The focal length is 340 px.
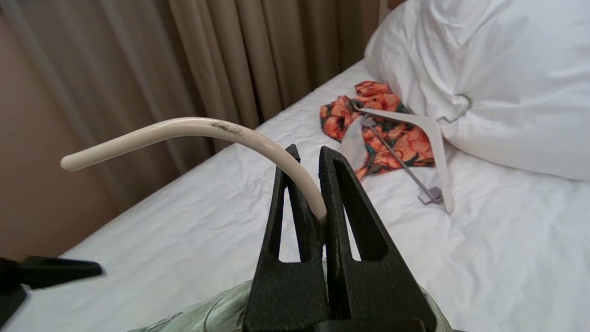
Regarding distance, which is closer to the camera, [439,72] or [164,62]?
[439,72]

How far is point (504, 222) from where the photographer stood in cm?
71.7

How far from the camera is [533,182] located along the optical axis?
0.79 metres

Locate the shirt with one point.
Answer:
[186, 321]

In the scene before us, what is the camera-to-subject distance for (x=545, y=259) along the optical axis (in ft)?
2.09

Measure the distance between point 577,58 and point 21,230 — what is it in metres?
1.99

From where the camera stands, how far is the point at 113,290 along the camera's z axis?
68.8 cm

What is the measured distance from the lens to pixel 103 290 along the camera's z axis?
692 millimetres

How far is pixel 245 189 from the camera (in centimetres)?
91.2

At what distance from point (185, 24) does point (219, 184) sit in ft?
3.09

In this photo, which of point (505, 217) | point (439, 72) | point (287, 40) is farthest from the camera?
point (287, 40)

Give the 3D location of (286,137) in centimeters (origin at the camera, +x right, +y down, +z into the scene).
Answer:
(-3.0, -9.1, 108.2)

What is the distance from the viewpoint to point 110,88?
149.9 cm

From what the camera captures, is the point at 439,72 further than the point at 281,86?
No

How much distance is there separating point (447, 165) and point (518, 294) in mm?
365

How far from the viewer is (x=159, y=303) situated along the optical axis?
0.66 metres

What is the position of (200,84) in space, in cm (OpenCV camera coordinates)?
(-47.3, -40.6, 167.5)

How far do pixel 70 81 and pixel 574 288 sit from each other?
68.74 inches
